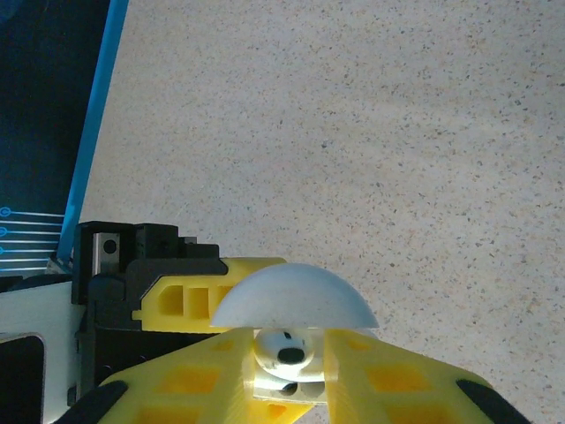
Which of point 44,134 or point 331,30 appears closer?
point 331,30

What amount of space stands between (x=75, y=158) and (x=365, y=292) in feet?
2.071

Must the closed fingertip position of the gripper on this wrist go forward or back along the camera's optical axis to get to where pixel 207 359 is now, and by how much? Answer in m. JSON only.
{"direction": "back", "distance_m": 0.021}

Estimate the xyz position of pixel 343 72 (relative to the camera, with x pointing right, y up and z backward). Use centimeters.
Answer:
(6.1, 14.5, -35.0)

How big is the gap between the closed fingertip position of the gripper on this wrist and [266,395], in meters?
0.020

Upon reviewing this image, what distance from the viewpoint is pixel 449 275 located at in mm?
282

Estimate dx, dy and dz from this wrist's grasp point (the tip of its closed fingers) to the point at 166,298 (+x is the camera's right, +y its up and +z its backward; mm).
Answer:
(-43, 5, -30)

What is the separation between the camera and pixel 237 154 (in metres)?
0.422

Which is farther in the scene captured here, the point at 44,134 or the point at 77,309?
the point at 44,134

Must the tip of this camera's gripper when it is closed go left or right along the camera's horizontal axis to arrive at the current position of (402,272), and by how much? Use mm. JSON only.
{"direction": "right", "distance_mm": 103}

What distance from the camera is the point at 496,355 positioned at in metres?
0.259

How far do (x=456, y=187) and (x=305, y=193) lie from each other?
0.477 feet

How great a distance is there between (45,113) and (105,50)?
0.525 feet

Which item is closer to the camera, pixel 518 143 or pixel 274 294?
pixel 274 294

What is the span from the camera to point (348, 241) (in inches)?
13.15

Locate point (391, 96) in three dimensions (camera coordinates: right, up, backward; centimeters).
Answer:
(10.0, 11.1, -32.1)

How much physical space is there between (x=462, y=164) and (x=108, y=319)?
10.83 inches

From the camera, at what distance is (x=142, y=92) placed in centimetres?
54.7

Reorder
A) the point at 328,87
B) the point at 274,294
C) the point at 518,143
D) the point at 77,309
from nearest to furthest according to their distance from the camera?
the point at 274,294, the point at 77,309, the point at 518,143, the point at 328,87

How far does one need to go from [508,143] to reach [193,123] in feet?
1.214

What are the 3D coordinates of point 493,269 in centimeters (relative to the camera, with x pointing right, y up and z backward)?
(16.2, -4.2, -26.5)

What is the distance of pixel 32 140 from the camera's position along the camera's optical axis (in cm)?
61.3

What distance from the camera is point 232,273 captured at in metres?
0.116

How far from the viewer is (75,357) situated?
5.41 inches

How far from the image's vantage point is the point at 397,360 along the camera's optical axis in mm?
70

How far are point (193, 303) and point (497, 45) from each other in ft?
1.001

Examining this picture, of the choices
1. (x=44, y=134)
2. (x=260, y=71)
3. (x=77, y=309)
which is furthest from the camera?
(x=44, y=134)
